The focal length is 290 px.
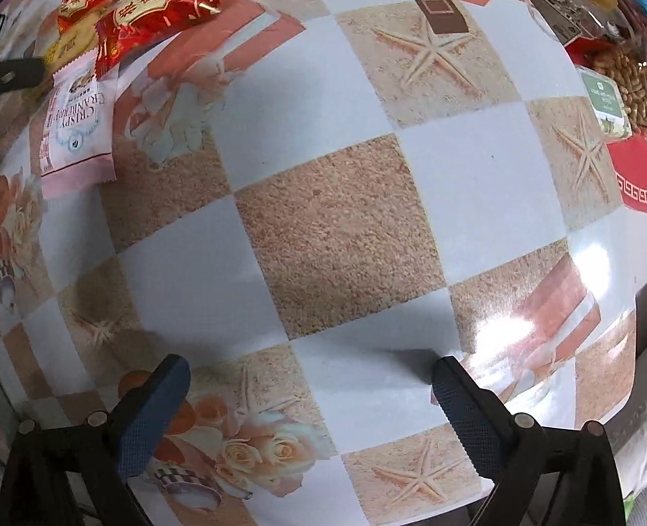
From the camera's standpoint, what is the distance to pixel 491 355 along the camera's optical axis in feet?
0.36

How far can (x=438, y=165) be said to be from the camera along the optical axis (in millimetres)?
104

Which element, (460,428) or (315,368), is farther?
(315,368)

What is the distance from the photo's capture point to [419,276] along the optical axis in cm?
11.0

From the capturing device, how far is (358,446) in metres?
0.12

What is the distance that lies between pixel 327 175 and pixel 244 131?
0.04 meters

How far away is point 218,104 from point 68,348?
16.8 centimetres

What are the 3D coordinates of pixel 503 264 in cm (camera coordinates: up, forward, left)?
(0.0, 10.7, -7.6)

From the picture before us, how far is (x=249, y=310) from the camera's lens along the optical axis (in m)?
0.12

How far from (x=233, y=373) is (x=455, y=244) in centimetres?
10.8

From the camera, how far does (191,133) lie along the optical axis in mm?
106

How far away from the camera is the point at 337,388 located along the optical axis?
0.12 metres

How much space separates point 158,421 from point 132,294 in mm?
67

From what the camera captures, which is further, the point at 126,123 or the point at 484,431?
the point at 126,123

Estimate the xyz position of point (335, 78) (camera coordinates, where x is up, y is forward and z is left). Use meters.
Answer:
(0.075, 0.101, -0.006)

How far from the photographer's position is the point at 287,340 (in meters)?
0.12

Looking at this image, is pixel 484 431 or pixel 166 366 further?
pixel 166 366
